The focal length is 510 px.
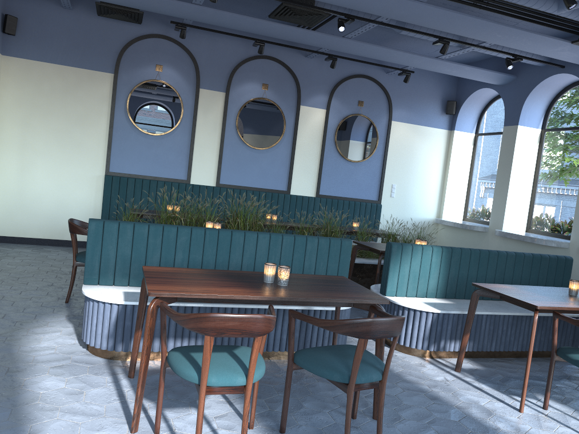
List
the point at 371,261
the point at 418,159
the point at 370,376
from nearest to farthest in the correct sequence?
the point at 370,376
the point at 371,261
the point at 418,159

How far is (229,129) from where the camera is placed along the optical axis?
8.32 metres

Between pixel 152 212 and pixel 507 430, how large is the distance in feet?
16.6

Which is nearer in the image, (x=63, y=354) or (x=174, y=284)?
(x=174, y=284)

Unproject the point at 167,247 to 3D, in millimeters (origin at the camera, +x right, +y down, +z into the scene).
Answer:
(-959, 239, 3992)

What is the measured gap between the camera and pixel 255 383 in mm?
2841

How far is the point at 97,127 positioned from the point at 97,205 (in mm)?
1182

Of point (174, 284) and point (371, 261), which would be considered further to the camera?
point (371, 261)

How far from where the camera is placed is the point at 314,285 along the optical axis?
10.9 feet

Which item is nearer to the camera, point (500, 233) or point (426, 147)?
point (500, 233)

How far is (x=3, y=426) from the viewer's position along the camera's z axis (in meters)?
2.59

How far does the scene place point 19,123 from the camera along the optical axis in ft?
24.1

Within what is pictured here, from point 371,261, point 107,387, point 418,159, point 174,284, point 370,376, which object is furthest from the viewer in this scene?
point 418,159

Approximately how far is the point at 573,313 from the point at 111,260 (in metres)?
3.52

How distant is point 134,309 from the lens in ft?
11.7

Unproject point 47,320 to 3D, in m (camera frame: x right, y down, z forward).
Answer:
(-2.04, 0.88, 4.29)

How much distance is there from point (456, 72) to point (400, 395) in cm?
598

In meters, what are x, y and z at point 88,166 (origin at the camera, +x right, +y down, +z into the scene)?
(-3.05, -0.76, 7.70)

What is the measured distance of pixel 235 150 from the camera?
8.39m

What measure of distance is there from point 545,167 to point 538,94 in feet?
3.82

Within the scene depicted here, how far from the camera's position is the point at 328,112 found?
28.9ft

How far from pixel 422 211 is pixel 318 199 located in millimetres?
2197

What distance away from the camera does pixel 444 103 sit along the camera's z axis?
376 inches
